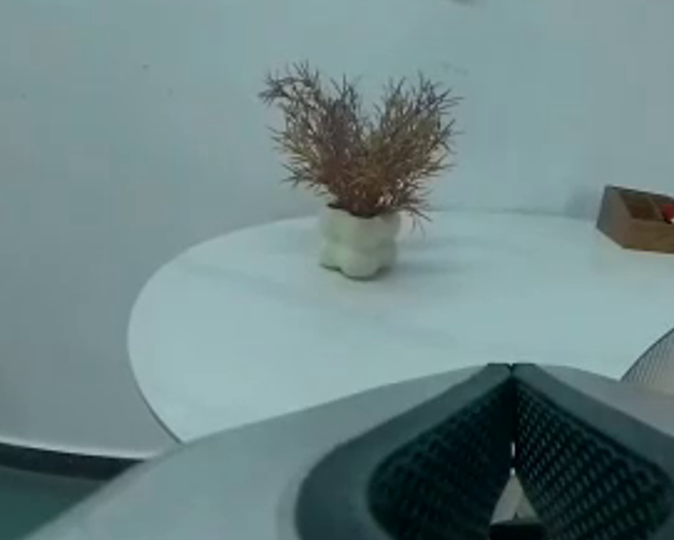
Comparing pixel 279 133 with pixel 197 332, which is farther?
pixel 279 133

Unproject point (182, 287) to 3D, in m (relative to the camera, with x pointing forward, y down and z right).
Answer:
(0.459, 0.023, -0.174)

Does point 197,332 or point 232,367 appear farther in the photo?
point 197,332

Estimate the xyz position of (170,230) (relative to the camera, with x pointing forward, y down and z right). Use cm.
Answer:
(77.2, -6.6, -32.3)

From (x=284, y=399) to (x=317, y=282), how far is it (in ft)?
0.650

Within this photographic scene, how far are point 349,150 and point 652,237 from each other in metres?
0.685

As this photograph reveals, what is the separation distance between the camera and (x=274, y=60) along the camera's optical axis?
2.168 ft

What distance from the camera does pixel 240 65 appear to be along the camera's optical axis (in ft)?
2.161

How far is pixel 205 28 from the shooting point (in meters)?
0.624

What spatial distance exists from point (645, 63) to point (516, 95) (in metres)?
0.506

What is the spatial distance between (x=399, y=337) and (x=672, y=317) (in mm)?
379

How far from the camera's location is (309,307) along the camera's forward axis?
0.436 m

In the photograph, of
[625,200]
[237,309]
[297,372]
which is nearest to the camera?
[297,372]

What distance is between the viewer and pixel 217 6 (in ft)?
1.999

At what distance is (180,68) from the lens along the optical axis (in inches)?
25.60

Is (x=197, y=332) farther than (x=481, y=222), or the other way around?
(x=481, y=222)

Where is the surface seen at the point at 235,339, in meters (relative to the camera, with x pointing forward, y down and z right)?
(0.377, 0.064, -0.094)

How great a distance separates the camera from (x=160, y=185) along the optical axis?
73.3 cm

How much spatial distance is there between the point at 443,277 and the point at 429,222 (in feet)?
0.831

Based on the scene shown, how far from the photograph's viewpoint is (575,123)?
0.778 meters

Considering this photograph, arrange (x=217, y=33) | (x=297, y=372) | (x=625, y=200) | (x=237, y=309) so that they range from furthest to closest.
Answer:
1. (x=625, y=200)
2. (x=217, y=33)
3. (x=237, y=309)
4. (x=297, y=372)

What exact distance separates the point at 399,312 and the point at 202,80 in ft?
1.788

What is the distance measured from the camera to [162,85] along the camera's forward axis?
2.166 feet
